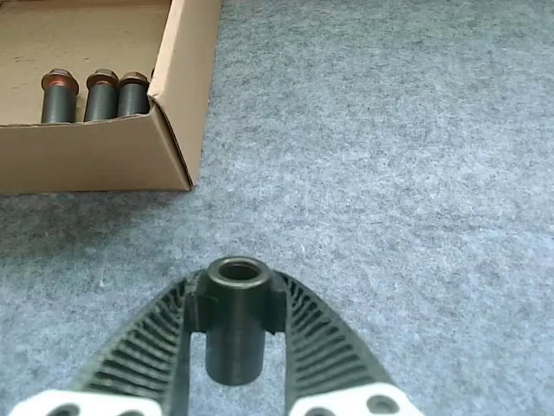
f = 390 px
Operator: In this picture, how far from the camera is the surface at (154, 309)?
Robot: Depth: 10.3 cm.
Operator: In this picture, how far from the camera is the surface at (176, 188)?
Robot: Depth: 21.1 cm.
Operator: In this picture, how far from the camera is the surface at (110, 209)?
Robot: Depth: 21.0 cm.
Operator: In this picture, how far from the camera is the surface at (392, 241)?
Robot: Depth: 19.1 cm.
